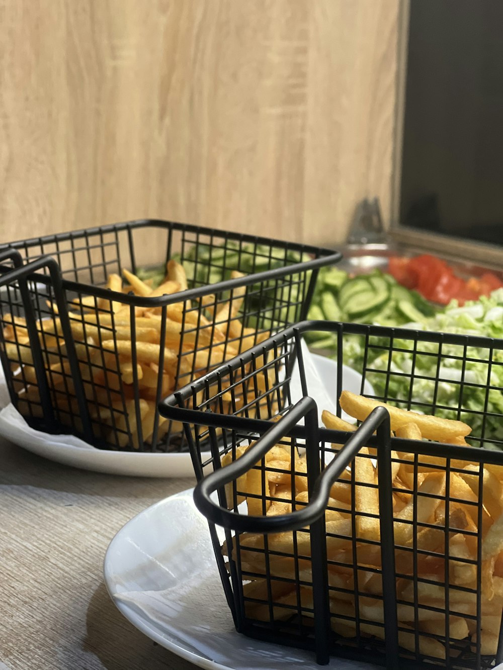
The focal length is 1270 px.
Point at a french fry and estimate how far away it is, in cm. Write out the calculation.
Position in the image: (405, 417)
Edges: (339, 400), (468, 434)
Apparent size = √((468 - 339)² + (434 - 400)²) = 133 px
Actual size ≈ 6.5 cm
Depth = focal length · actual size / apparent size = 1270 · 6.5 / 133 = 62.1 cm
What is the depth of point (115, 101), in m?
1.345
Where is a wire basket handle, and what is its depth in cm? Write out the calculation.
Position in the image: (259, 453)
Edges: (207, 517), (388, 414)
Apparent size = √((388 - 207)² + (517 - 414)²) = 208 px
Actual size ≈ 8.0 cm
Depth = focal length · actual size / apparent size = 1270 · 8.0 / 208 = 48.8 cm
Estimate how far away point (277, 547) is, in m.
0.578
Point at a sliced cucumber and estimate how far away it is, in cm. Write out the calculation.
Position in the image: (366, 302)
Edges: (345, 311), (389, 293)
Apparent size = √((389 - 345)² + (311 - 293)²) = 48 px
Actual size ≈ 4.9 cm
Depth = focal length · actual size / apparent size = 1270 · 4.9 / 48 = 129.6 cm
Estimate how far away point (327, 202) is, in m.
1.653
